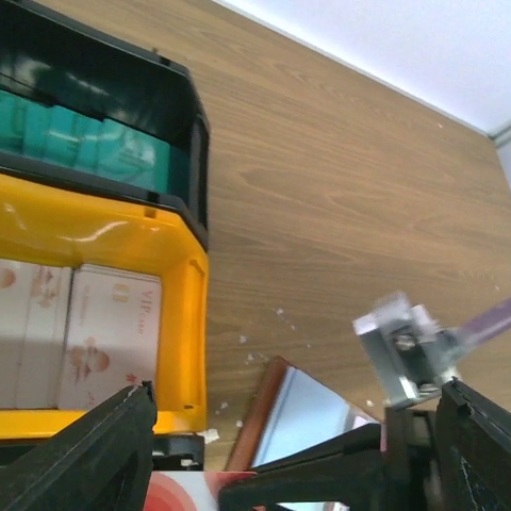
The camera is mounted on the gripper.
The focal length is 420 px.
If I crop the image to keep only what lies right of the gripper, will the card at [114, 318] still be in the crop?
1) no
2) yes
1
If I add a logo on one half, which half keeps it off the card at [114, 318], right or left?
1) left
2) right
2
